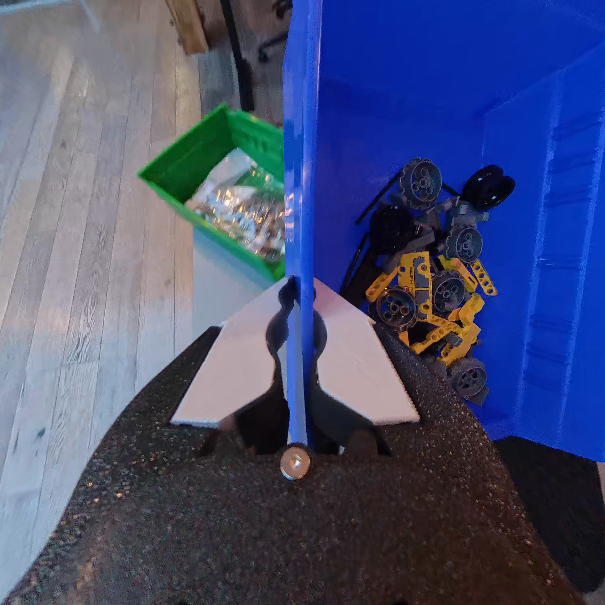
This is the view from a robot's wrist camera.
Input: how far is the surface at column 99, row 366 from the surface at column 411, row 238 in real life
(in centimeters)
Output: 137.6
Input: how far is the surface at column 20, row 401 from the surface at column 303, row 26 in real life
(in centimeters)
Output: 163.2
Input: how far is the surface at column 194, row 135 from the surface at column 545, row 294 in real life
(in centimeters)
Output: 54.8
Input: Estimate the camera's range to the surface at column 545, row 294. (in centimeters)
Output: 19.3
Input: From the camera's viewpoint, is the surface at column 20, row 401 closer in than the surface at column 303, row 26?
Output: No
